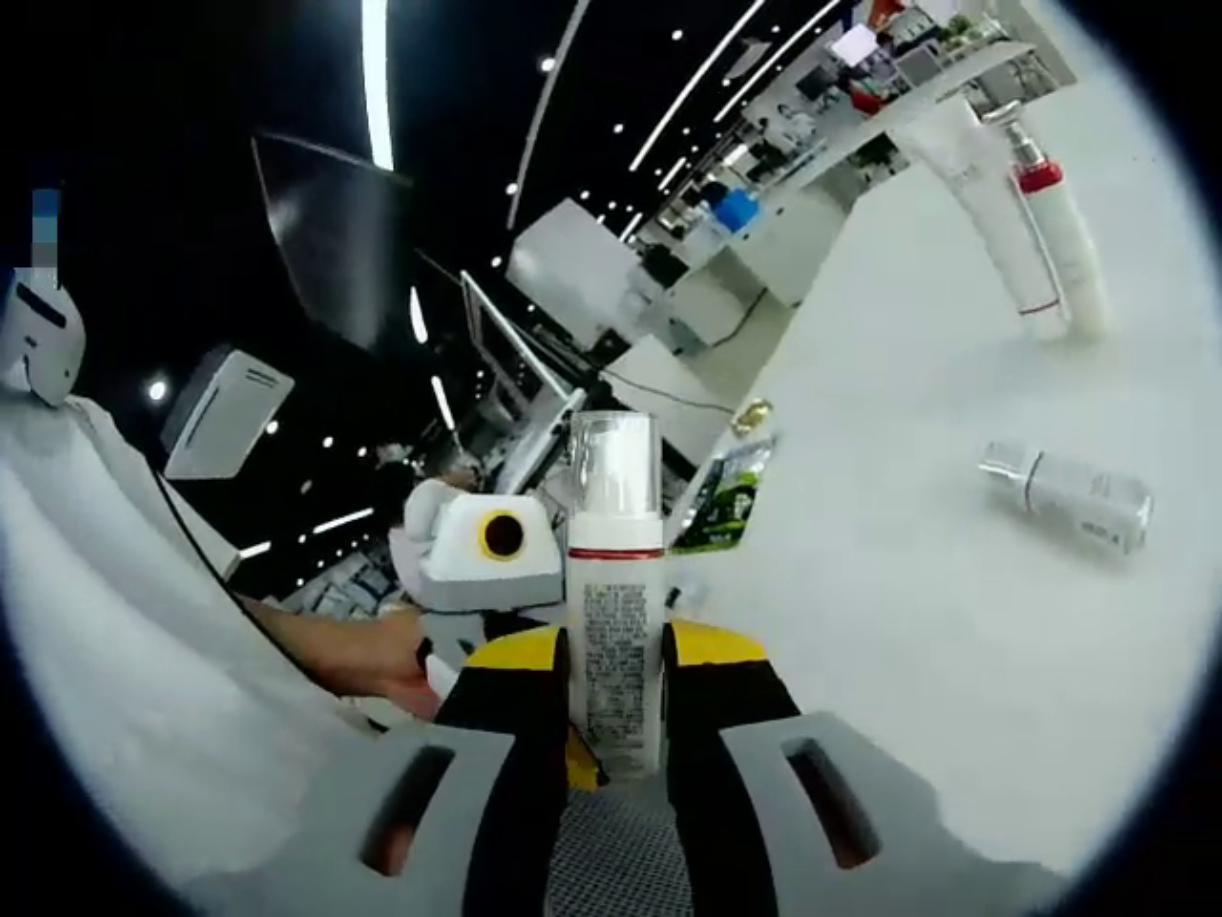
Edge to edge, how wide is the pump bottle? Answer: 26mm
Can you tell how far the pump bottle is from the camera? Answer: 100mm
